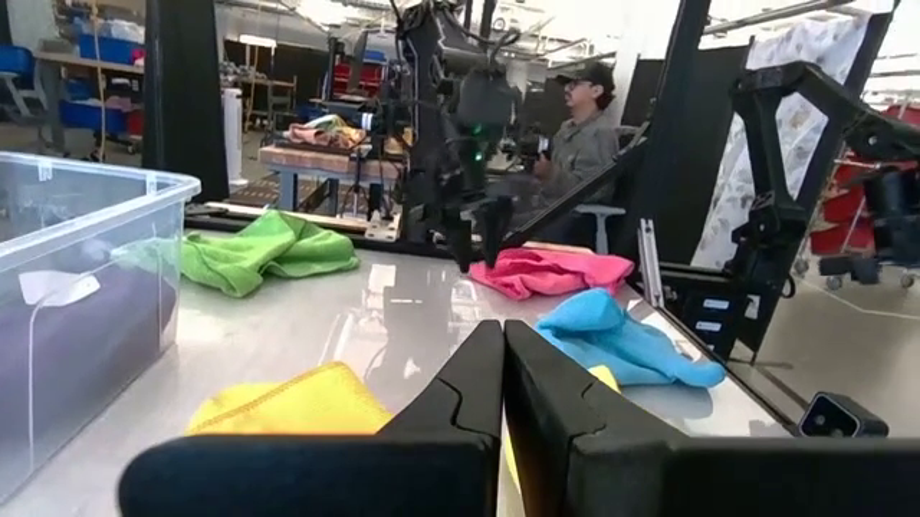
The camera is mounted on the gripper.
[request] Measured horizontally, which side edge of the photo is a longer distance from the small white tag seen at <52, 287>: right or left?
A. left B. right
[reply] B.
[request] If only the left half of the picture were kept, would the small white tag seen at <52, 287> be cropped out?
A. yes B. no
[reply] B.
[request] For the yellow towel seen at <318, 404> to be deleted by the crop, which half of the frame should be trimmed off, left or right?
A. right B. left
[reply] B.
